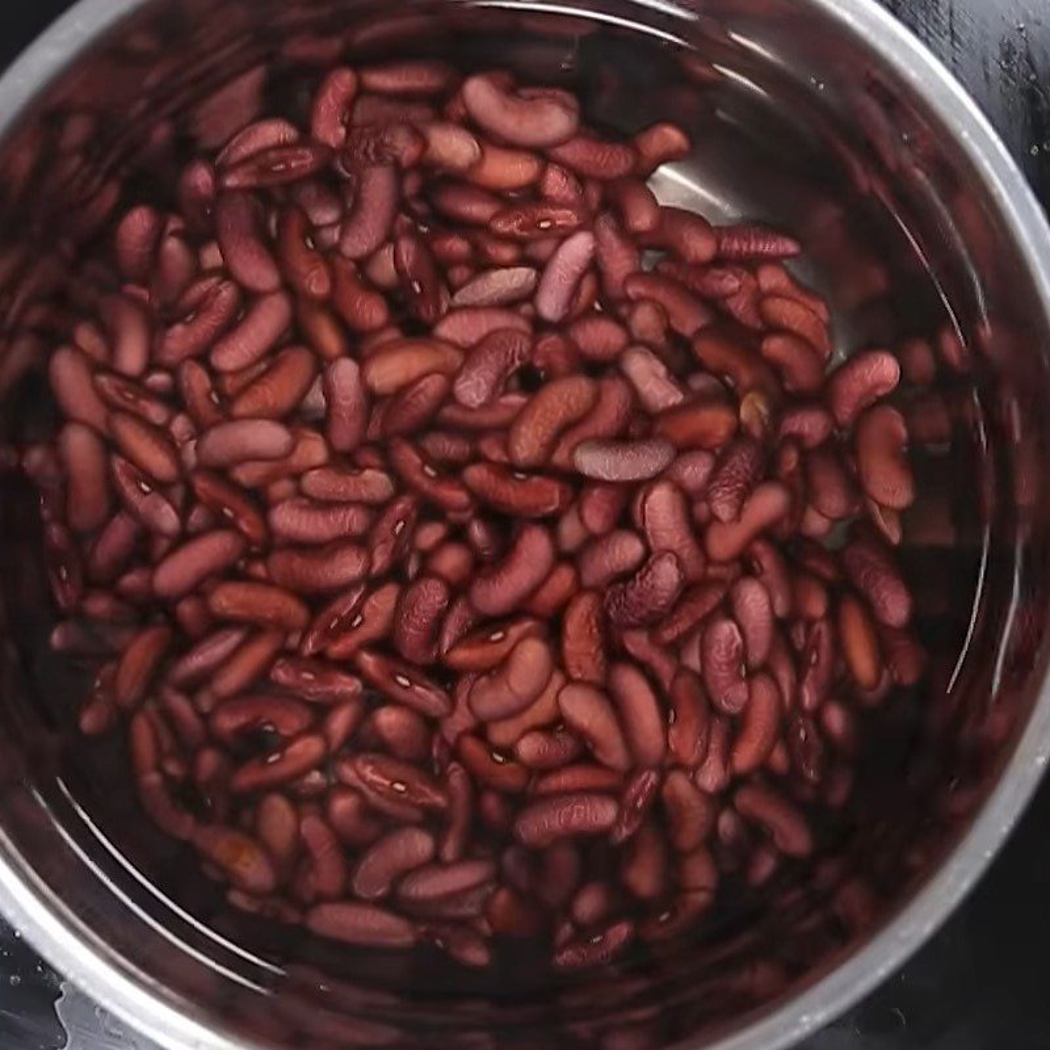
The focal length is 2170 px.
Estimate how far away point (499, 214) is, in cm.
34.5
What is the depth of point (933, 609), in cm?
35.6
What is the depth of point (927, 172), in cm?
33.7
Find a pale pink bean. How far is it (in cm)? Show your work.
Pixel: (520, 113)
Endpoints: (461, 96), (576, 129)
Apparent span = √((576 − 461)² + (129 − 96)²) = 120 px
Actual span ≈ 1.9 cm
Distance = focal length × actual span ÷ apparent span = 2170 × 1.9 ÷ 120 = 34.4 cm
